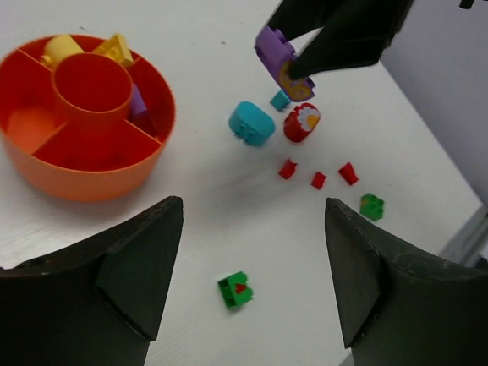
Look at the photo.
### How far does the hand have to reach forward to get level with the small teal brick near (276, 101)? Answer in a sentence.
Depth-wise, along the approach, the small teal brick near (276, 101) lies in front of the fingers by 33.2 centimetres.

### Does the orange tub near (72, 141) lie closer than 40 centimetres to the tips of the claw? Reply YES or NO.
YES.

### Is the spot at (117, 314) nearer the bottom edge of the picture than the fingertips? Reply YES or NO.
YES.

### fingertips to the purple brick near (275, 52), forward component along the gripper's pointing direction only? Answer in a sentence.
The along-axis distance from the fingertips to the purple brick near (275, 52) works out to 12.8 centimetres.

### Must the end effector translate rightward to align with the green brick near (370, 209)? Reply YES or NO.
YES.

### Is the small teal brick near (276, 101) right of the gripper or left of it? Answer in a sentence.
From the hand's current position, the small teal brick near (276, 101) is to the right.

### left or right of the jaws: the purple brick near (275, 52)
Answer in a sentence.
Relative to my fingers, the purple brick near (275, 52) is on my right.

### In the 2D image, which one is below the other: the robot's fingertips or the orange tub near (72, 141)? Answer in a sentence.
The robot's fingertips appear below the orange tub near (72, 141) in the 2D image.

